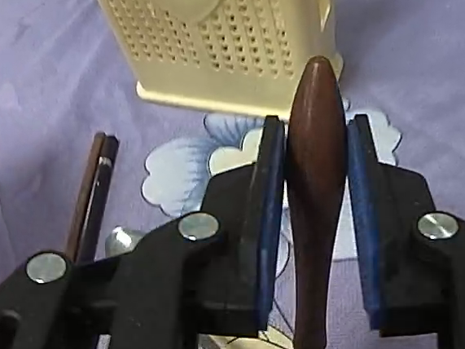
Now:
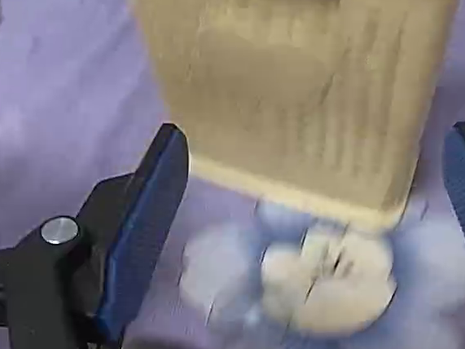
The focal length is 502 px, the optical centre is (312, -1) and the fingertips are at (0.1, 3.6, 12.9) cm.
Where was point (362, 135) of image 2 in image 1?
[265, 29]
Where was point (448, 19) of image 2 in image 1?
out of view
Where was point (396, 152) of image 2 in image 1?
[298, 40]
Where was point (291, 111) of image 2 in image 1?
[209, 25]
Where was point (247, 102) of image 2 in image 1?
[177, 26]
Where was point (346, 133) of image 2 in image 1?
[253, 31]
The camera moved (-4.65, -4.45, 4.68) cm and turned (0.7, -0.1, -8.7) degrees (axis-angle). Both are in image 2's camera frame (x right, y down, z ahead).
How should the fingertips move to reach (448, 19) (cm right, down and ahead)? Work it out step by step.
In image 1: out of view, so can't triangulate
Depth ≈ 16.2 cm
Right of the camera = (x − centre x) × depth / focal length = (448 − 312) × 16.2 / 502 = 4.4 cm
Down from the camera = (y − centre y) × depth / focal length = (19 − (-1)) × 16.2 / 502 = 0.6 cm
From the fingertips = (right, down, depth) − fingertips = (4.4, 0.6, 16.2) − (0.1, 3.6, 12.9) = (4.3, -3.0, 3.3) cm
Would the fingertips close on that exact spot? no
